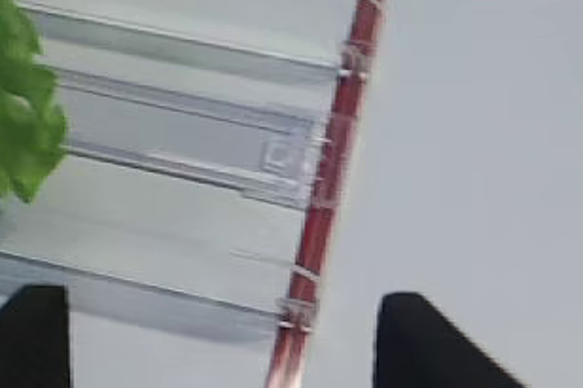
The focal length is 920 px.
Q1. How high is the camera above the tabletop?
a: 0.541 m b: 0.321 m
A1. b

